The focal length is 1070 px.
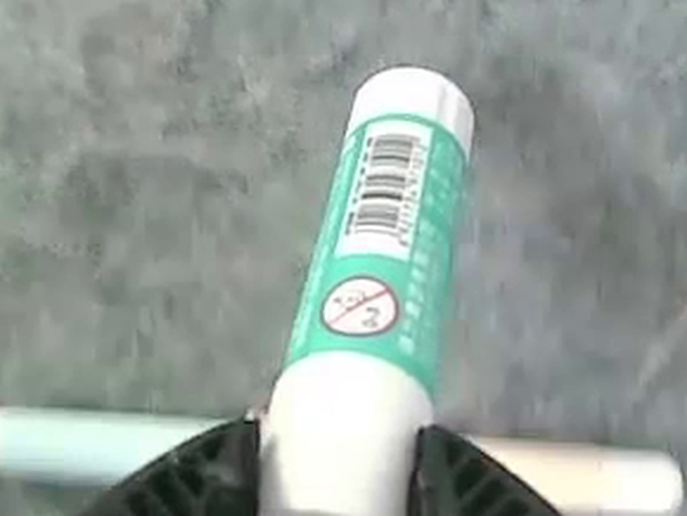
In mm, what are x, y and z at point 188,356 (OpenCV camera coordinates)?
(-30, 19, 205)

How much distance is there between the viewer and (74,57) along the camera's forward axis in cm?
20.2

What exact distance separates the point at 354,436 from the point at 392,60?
9.1cm

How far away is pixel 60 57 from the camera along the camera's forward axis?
20.2 centimetres

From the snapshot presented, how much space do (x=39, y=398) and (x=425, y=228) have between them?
0.316 feet

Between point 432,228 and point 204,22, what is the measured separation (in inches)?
2.85

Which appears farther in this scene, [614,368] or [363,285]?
[614,368]

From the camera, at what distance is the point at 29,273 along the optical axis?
20.8 centimetres

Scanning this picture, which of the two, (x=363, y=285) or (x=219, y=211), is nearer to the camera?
(x=363, y=285)

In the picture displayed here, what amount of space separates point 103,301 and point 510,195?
3.16 inches

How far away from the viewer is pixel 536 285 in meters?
0.199

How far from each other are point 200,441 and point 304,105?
90 millimetres

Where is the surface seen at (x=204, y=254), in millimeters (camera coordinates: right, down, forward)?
(-26, -1, 203)

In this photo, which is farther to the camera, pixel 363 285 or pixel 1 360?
pixel 1 360

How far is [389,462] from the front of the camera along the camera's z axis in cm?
12.9

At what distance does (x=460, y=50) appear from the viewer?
19.7cm

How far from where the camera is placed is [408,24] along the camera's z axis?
19.7cm

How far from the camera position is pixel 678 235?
19.6cm

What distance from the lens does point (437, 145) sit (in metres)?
0.162

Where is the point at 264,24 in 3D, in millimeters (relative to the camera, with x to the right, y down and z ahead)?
(-15, -43, 199)
